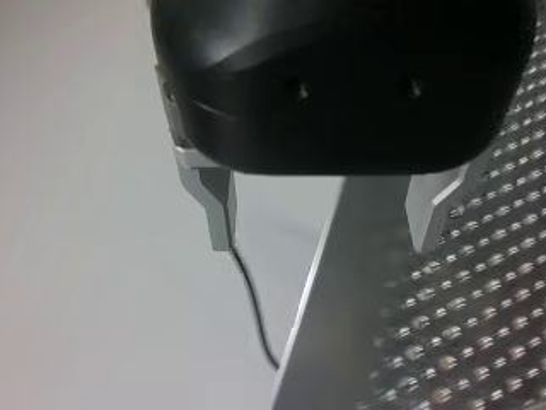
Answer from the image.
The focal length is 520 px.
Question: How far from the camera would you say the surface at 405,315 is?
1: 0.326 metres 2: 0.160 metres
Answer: 1

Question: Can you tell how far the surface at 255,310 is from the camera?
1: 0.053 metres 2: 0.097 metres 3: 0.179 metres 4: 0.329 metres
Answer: 4

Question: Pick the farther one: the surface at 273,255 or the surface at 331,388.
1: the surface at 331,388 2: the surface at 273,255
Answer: 2

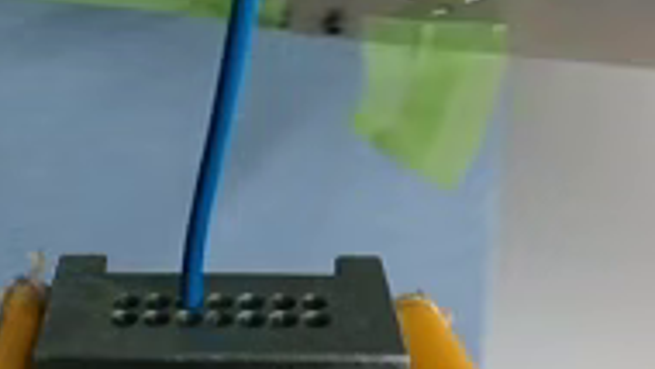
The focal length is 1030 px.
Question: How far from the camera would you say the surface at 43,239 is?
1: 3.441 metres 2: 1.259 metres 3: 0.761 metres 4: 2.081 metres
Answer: 3

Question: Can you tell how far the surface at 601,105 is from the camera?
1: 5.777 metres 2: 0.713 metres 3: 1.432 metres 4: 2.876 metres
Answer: 2

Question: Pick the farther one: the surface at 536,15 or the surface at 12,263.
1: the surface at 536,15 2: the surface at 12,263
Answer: 2

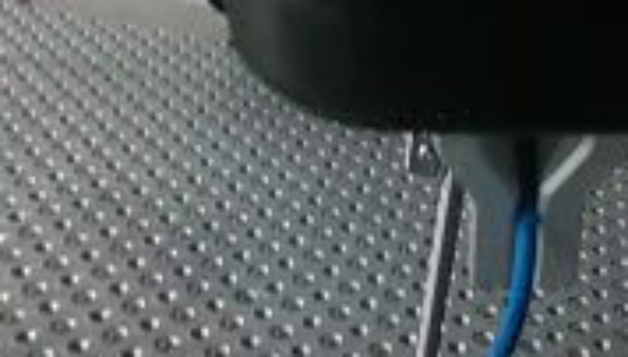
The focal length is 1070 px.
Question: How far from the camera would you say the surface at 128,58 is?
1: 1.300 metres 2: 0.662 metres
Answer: 2

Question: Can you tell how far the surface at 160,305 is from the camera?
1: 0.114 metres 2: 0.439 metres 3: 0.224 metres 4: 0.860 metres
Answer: 2

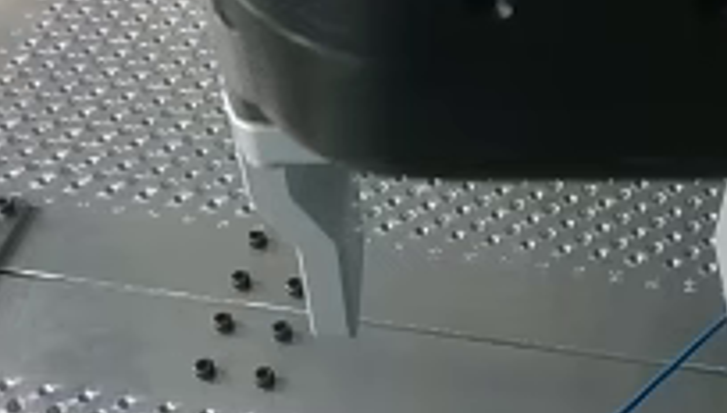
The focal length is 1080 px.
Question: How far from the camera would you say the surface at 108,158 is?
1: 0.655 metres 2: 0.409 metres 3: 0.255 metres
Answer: 1

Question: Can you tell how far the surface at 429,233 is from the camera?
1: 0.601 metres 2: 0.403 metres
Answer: 1

